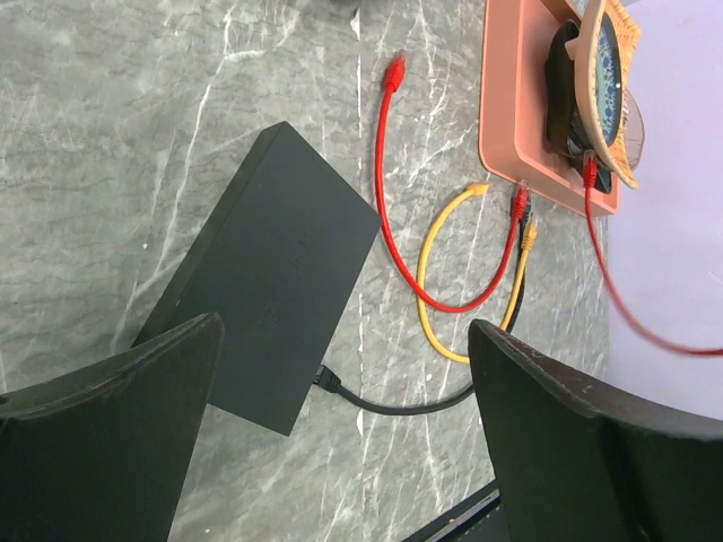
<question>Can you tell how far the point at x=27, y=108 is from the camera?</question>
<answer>19.3 cm</answer>
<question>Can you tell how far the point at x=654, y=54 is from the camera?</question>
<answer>73.6 cm</answer>
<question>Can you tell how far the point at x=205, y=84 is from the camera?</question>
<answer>25.0 cm</answer>
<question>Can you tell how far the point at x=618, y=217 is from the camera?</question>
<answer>78.3 cm</answer>
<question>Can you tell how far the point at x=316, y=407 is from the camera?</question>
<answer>30.7 cm</answer>
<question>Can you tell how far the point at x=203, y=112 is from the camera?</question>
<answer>24.9 cm</answer>
